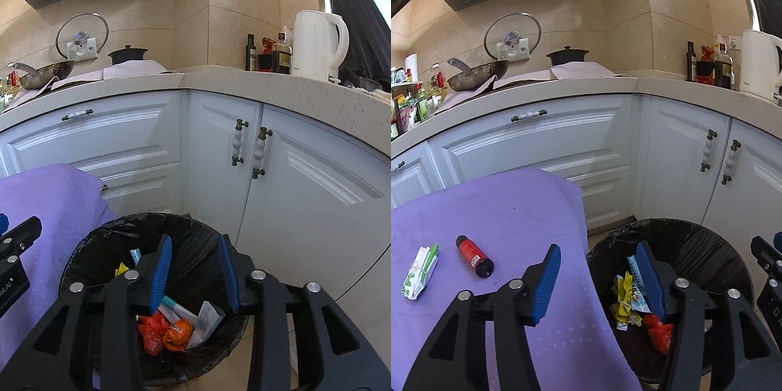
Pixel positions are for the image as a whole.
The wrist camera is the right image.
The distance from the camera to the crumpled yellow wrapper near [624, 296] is 28.2 cm.
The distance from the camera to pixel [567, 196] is 30.1 cm.
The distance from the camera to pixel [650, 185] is 74.2 cm.
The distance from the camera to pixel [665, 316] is 5.7 cm.
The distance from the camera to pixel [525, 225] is 22.5 cm.
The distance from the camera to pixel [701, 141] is 41.7 cm.
